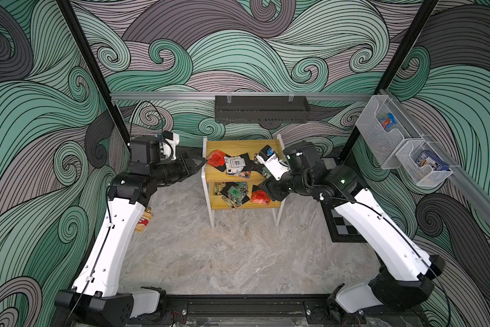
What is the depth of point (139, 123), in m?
1.11
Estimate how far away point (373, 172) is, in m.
1.02
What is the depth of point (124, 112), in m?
1.06
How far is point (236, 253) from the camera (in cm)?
88.9
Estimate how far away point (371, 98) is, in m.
0.88
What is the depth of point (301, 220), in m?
0.99
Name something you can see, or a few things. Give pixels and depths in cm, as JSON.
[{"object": "jasmine tea bag lower shelf", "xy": [234, 194], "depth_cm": 86.4}, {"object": "red blue item in bin", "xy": [386, 122], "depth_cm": 85.3}]
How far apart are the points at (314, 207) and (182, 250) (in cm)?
64.0
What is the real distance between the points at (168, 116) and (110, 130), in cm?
27.6
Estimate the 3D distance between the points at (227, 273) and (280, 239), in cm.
26.5
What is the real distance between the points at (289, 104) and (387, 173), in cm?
51.3
